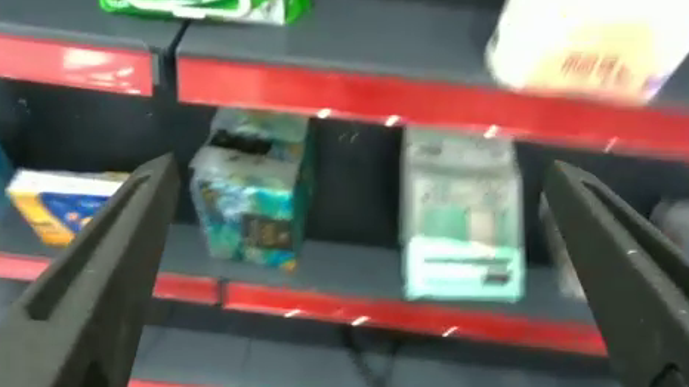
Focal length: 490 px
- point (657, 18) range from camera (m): 0.378
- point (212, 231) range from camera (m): 0.667
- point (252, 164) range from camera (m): 0.602
